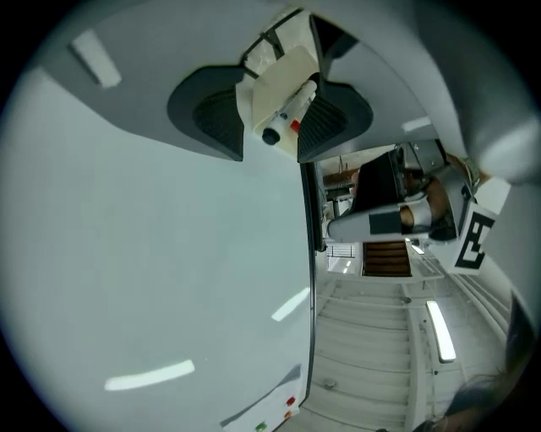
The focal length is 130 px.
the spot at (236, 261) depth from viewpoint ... 11.0 cm
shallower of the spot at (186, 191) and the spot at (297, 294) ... the spot at (186, 191)
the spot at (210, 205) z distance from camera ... 9.9 cm
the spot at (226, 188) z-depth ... 11.1 cm
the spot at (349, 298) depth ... 214.3 cm
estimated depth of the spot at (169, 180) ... 7.6 cm
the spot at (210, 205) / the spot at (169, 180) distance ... 3.7 cm
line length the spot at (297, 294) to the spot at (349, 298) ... 298.4 cm
